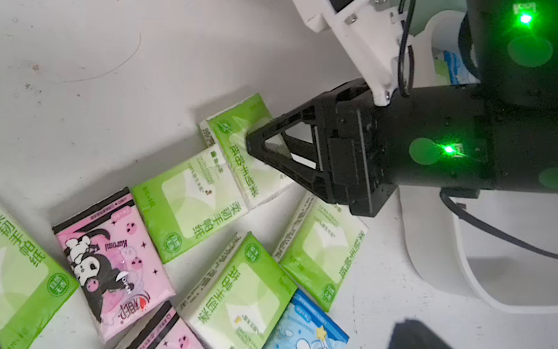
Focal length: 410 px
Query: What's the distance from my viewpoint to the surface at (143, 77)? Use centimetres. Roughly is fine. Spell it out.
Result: thirty-one centimetres
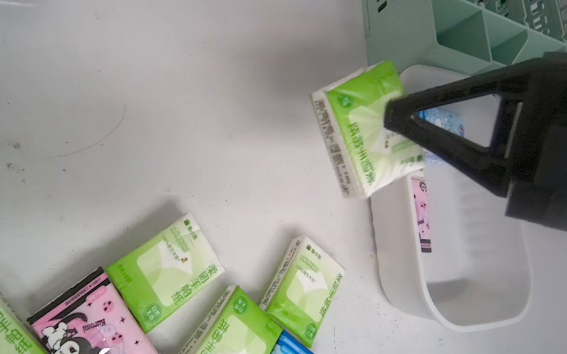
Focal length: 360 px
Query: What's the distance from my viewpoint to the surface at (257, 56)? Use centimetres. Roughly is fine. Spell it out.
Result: thirty-eight centimetres
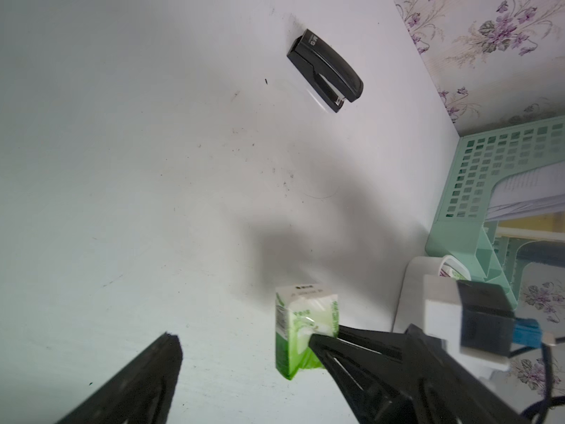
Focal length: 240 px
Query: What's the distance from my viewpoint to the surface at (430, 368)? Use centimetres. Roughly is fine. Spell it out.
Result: eight centimetres
